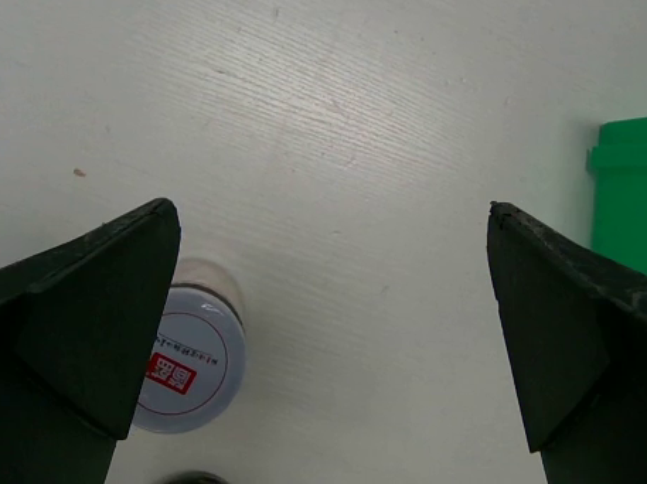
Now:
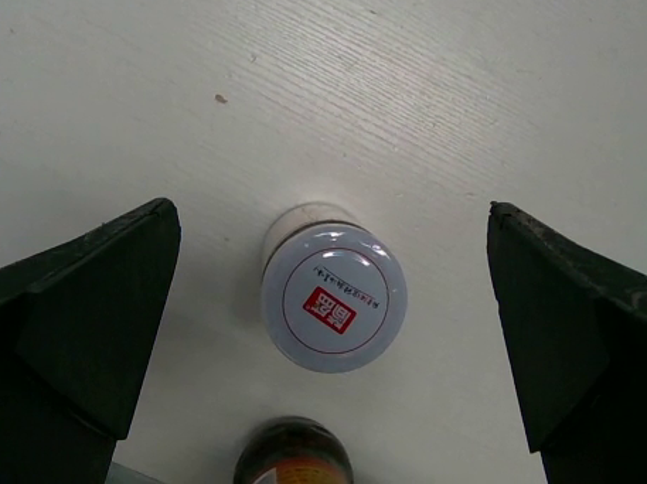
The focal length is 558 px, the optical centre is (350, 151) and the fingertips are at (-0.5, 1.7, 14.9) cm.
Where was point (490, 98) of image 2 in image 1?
[345, 138]
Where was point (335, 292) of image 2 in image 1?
[173, 355]
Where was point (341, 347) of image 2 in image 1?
[186, 406]
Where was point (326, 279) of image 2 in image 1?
[162, 344]
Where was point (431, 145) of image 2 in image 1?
[292, 190]
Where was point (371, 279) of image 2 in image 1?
[207, 338]
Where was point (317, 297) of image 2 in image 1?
[156, 363]
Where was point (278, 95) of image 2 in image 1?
[136, 162]
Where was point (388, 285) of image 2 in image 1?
[225, 341]
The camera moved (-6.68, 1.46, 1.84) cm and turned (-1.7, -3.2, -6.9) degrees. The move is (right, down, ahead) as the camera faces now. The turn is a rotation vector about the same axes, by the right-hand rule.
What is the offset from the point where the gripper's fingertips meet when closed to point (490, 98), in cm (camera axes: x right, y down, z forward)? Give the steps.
Same point in image 1: (345, 138)
Lens distortion: small
Without the rotation = (345, 138) rotated by (1.7, 3.2, 6.9) degrees = (379, 123)
Parallax in x = 379 - 490 = -111 px
Pixels from centre = 379 - 350 = 29 px
Depth = (focal length * move right - pixels from centre * move ahead) / parallax = (558 * (-6.68) - 29 * 1.84) / (-111) = (-3727.44 - 53.36) / (-111) = -3780.8 / (-111) = 34.1 cm
Right of the camera = (x - centre x) * depth / focal length = (490 - 350) * 34.1 / 558 = 8.6 cm
Down from the camera = (y - centre y) * depth / focal length = (98 - 151) * 34.1 / 558 = -3.2 cm
Offset = (right, down, depth) - fingertips = (8.6, -3.2, 34.1) - (-0.5, 1.7, 14.9) = (9.1, -4.9, 19.2) cm
Would the fingertips close on that exact spot? no
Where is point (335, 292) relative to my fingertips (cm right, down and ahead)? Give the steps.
Same point in image 1: (173, 355)
Lens distortion: small
Without the rotation = (173, 355) rotated by (1.7, 3.2, 6.9) degrees = (187, 313)
Parallax in x = 187 - 335 = -148 px
Pixels from centre = 187 - 350 = -163 px
Depth = (focal length * move right - pixels from centre * move ahead) / parallax = (558 * (-6.68) - (-163) * 1.84) / (-148) = (-3727.44 - (-299.92)) / (-148) = -3427.52 / (-148) = 23.2 cm
Right of the camera = (x - centre x) * depth / focal length = (335 - 350) * 23.2 / 558 = -0.6 cm
Down from the camera = (y - centre y) * depth / focal length = (292 - 151) * 23.2 / 558 = 5.9 cm
Offset = (right, down, depth) - fingertips = (-0.6, 5.9, 23.2) - (-0.5, 1.7, 14.9) = (-0.1, 4.2, 8.3) cm
Would the fingertips close on that exact spot? no
